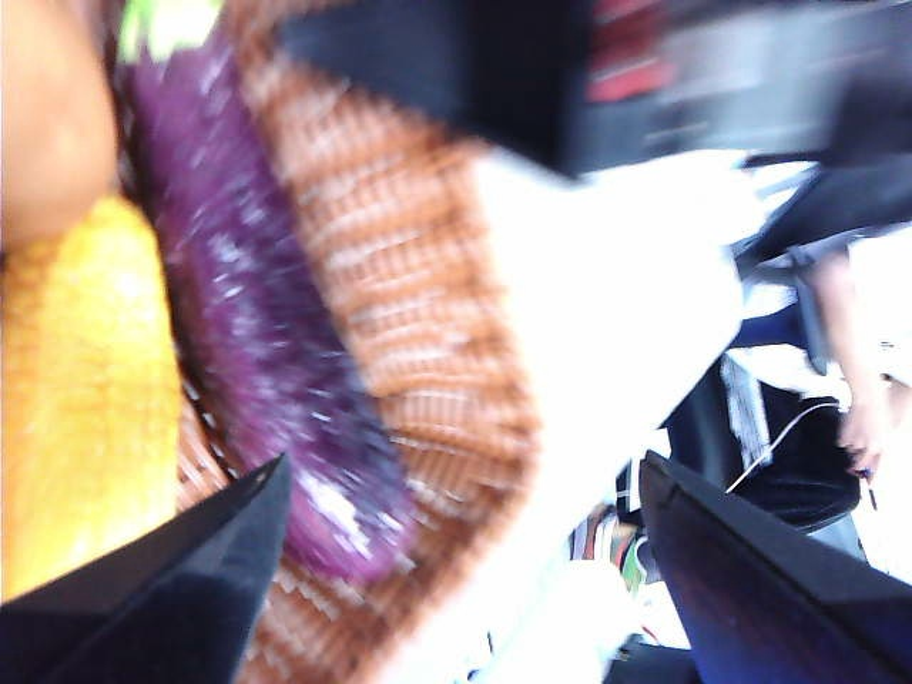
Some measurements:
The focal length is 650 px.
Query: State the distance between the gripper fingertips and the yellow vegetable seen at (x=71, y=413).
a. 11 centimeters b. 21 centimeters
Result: a
